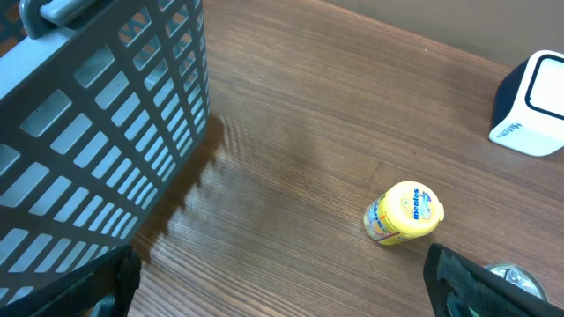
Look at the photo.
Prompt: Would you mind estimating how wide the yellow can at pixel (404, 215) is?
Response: Approximately 5.2 cm.

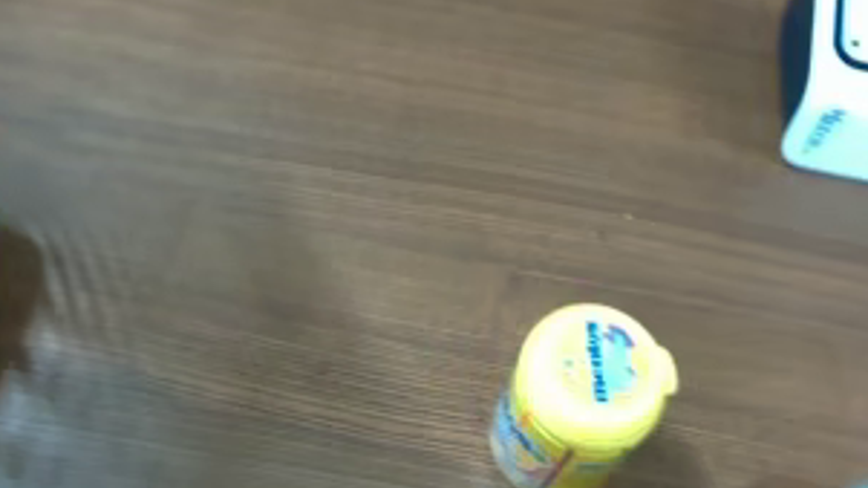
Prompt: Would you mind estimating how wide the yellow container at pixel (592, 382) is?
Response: Approximately 5.2 cm.

